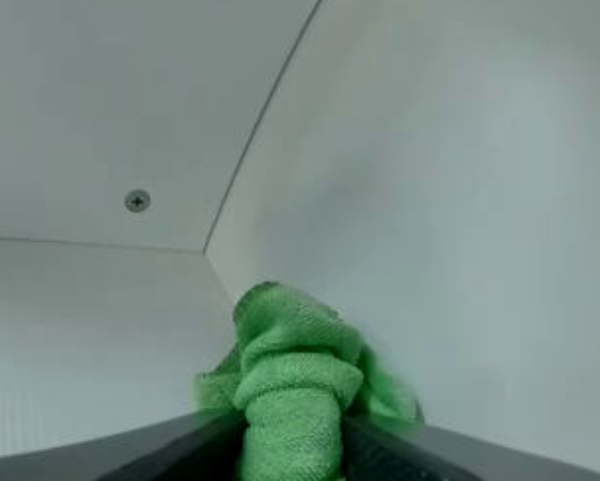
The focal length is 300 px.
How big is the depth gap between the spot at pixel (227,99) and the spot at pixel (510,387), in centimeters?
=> 9.2
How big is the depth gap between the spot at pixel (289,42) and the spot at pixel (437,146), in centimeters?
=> 6.3
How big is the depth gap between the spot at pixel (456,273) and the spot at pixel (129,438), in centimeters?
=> 3.1
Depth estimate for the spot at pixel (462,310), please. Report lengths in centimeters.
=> 9.2
